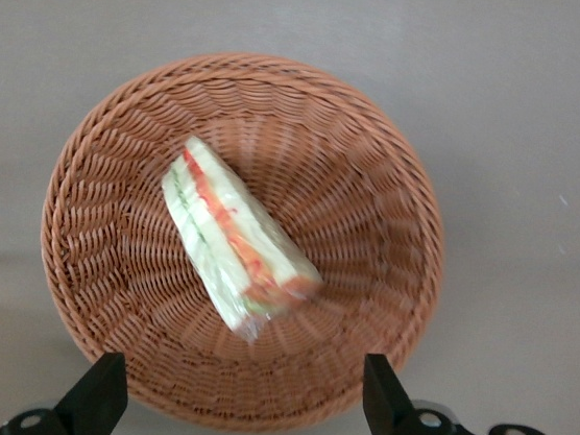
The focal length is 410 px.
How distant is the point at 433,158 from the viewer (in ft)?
1.060

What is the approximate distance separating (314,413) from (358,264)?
0.410 ft

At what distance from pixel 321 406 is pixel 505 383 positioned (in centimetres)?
18.6

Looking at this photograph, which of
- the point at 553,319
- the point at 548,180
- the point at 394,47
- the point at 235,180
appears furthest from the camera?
the point at 553,319

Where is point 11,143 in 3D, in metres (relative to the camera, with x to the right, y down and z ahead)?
(-0.228, -0.061, 0.324)

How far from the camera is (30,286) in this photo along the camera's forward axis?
14.13 inches

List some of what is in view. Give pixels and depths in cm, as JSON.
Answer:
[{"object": "sandwich", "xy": [237, 240], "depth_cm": 23.8}, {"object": "basket", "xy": [107, 172], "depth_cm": 29.9}]

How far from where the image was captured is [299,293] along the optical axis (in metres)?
0.228

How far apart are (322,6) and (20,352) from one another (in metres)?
0.409

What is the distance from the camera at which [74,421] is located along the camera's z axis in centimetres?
10.9

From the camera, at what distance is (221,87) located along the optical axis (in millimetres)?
271

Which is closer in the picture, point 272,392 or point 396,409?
point 396,409

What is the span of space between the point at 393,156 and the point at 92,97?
234 mm

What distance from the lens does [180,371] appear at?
345 millimetres

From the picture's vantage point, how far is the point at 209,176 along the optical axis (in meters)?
0.271

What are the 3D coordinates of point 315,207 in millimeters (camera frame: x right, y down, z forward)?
(20, -8, 319)

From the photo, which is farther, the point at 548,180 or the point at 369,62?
the point at 548,180

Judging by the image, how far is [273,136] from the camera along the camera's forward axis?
310 millimetres
